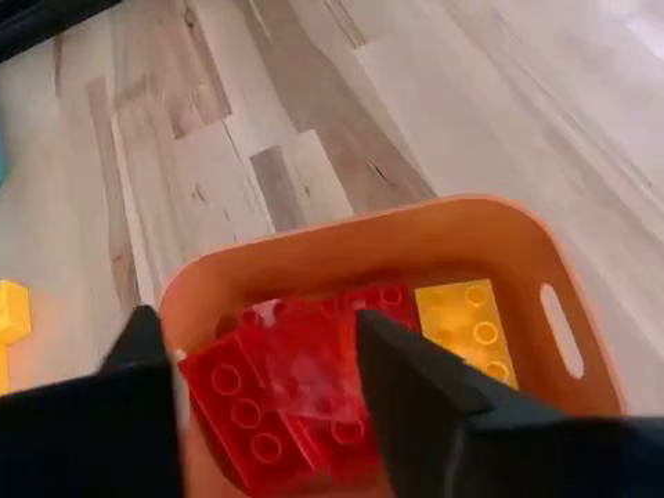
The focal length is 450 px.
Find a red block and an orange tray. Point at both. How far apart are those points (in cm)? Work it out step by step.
Red block: at (233, 399), depth: about 17.9 cm
Orange tray: at (457, 240), depth: about 19.5 cm
Offset across the image: about 11.5 cm
Depth offset = 19.5 - 17.9 = 1.6 cm
Total distance = sqrt(offset across the image^2 + depth offset^2) = sqrt(11.5^2 + 1.6^2) = 11.6 cm
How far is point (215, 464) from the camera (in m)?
0.179
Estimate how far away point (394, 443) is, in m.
0.084
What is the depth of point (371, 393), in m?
0.096
